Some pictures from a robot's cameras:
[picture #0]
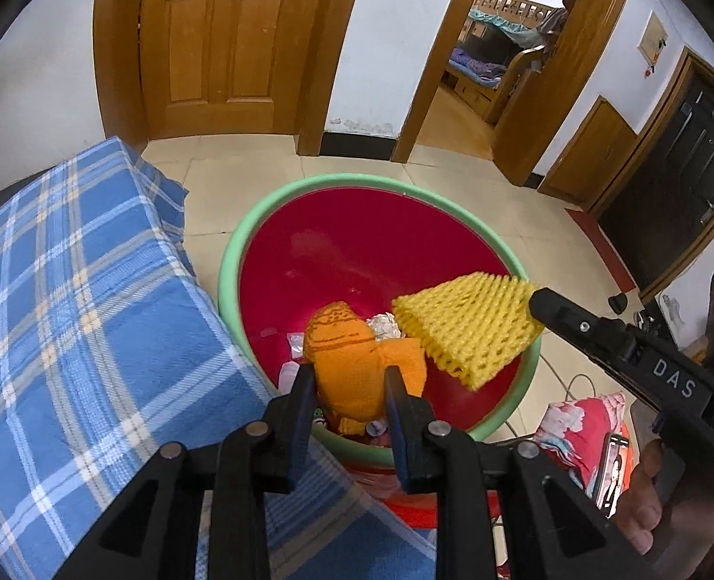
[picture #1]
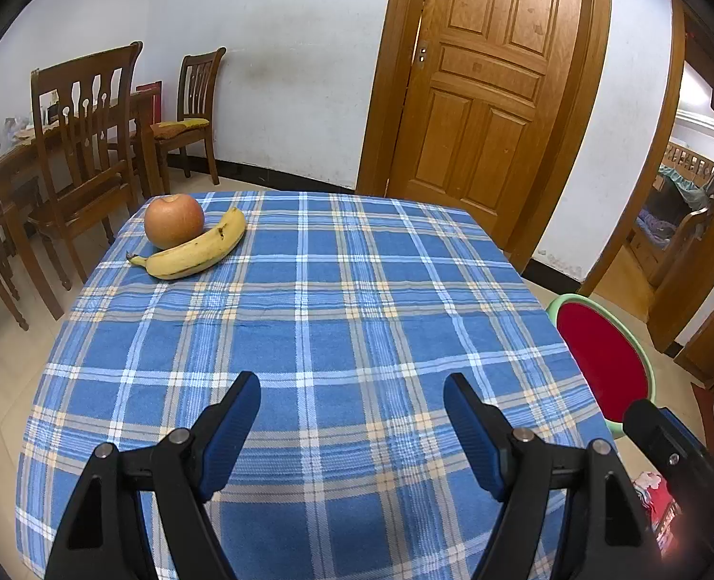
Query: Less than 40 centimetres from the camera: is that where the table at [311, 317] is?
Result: Yes
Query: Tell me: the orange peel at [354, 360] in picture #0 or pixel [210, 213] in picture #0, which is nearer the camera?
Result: The orange peel at [354, 360] in picture #0
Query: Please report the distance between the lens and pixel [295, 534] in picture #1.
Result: About 12.6 centimetres
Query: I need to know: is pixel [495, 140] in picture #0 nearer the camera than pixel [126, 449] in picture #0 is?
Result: No
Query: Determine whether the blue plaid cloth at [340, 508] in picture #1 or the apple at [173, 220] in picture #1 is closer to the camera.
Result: The blue plaid cloth
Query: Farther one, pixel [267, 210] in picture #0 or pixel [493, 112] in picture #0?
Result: Pixel [493, 112] in picture #0
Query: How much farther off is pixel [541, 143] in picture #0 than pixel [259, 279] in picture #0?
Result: About 112.8 centimetres
